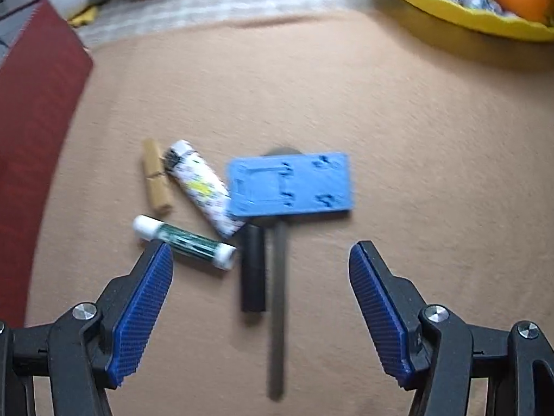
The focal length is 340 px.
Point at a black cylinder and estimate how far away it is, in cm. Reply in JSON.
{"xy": [252, 267], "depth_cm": 18.8}
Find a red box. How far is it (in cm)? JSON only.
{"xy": [3, 161], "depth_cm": 20.2}
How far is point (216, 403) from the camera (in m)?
0.163
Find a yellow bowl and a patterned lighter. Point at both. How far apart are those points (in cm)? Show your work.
Yellow bowl: pixel (474, 16), depth ≈ 21.1 cm
Patterned lighter: pixel (200, 187), depth ≈ 22.1 cm
Difference across the image ≈ 25.0 cm
Depth difference = 22.1 - 21.1 = 1.0 cm
Total distance = √(difference across the image² + depth difference²) = √(25.0² + 1.0²) = 25.0 cm
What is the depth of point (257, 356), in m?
0.175
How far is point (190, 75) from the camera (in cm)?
28.7
